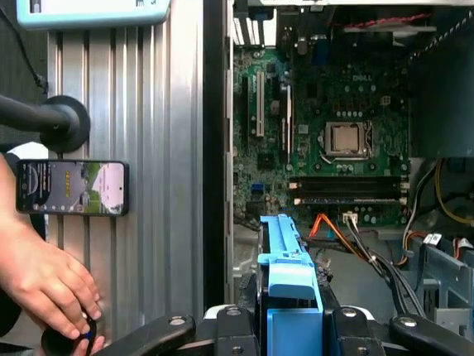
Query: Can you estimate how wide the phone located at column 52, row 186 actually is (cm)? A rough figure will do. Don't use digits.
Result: eight centimetres
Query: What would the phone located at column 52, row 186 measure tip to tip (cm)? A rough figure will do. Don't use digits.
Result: sixteen centimetres
